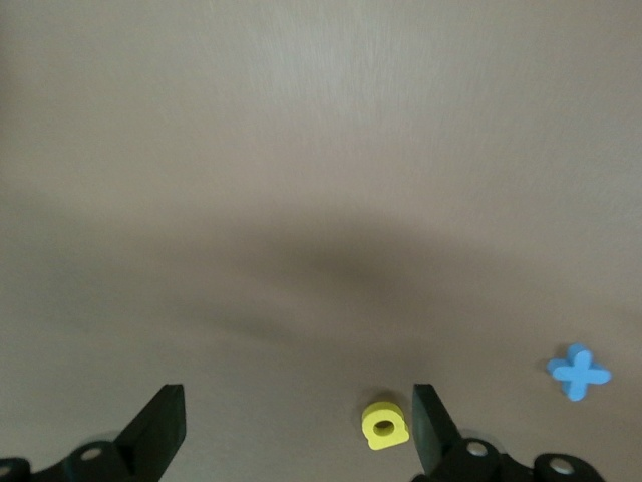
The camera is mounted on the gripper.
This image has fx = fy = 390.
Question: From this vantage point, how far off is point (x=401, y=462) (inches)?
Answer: The camera is 9.0 in from point (x=401, y=462).

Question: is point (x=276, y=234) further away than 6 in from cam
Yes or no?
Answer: yes

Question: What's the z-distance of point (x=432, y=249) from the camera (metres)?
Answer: It's 0.198 m away.

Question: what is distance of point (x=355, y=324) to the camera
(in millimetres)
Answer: It's about 210 mm away.

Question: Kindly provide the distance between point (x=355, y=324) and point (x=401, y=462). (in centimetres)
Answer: Estimated: 9.3 cm.

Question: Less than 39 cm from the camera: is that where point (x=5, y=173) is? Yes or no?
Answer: yes

